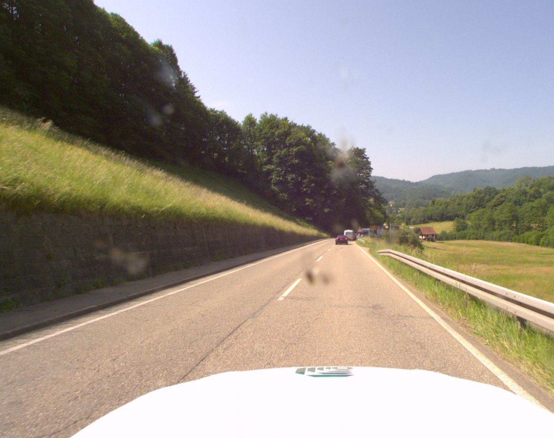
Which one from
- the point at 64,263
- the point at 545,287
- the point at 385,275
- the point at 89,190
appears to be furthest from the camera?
the point at 545,287

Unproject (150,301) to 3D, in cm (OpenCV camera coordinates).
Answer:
(-291, 194, 869)

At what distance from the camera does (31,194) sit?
883cm

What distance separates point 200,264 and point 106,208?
6.42 metres

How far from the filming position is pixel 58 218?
9590 mm

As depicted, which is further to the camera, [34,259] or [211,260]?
[211,260]

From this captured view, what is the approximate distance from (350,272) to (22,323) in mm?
10195

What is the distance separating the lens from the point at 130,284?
36.4 ft

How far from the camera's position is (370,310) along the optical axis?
6837mm

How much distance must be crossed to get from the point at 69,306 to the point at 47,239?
197cm

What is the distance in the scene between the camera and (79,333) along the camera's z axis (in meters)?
6.09

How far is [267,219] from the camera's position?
1340 inches

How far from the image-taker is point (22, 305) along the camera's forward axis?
8065 millimetres

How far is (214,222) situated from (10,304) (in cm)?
1238

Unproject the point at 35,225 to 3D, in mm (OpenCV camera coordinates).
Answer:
(-5434, 171, 8828)

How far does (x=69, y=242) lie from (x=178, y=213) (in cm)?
632

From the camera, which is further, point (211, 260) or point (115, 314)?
point (211, 260)

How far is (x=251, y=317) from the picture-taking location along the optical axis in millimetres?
6599

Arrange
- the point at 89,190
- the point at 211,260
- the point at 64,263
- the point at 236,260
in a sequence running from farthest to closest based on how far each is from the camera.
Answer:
1. the point at 236,260
2. the point at 211,260
3. the point at 89,190
4. the point at 64,263

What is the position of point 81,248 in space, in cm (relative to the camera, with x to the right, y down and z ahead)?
(-512, 80, 1013)

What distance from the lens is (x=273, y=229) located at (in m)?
35.7

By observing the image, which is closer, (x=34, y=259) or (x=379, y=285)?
(x=34, y=259)

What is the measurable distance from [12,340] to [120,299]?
291cm
